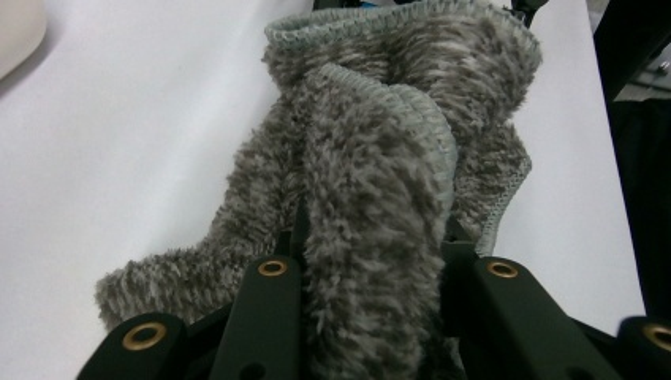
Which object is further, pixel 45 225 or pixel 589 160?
pixel 589 160

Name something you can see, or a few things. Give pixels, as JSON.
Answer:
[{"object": "fluffy grey knitted cloth", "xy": [394, 135]}]

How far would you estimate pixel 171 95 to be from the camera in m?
0.167

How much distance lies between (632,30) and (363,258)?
0.444 m

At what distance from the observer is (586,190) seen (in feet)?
0.508

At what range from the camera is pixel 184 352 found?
0.060 meters

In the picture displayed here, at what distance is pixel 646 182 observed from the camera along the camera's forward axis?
0.782ft

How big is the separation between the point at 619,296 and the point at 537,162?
0.063 meters

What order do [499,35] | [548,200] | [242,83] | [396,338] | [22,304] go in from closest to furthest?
[396,338] → [499,35] → [22,304] → [548,200] → [242,83]

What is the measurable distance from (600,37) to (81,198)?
1.593 ft

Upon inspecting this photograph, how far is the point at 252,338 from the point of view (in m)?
0.053

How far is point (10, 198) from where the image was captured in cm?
14.1

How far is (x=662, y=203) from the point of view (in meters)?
0.220

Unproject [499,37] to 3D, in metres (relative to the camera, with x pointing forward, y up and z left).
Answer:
(0.087, 0.039, -0.042)

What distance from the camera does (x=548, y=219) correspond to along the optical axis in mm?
148

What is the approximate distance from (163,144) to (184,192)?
27mm

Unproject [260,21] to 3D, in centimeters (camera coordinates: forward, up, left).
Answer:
(19.1, 9.5, 4.2)

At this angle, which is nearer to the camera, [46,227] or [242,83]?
[46,227]
